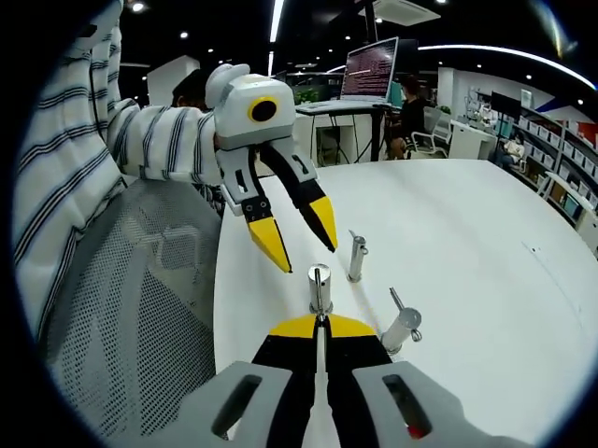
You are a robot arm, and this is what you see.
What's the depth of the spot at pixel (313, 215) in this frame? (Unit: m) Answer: 0.175 m
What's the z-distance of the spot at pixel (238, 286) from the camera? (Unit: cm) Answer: 23.4 cm
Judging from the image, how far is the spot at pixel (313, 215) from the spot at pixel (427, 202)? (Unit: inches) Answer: 12.4 in
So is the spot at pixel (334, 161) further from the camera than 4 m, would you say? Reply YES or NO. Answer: NO
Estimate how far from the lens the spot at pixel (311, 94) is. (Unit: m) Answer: 2.536 m
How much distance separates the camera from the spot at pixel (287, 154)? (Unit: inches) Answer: 7.4 in
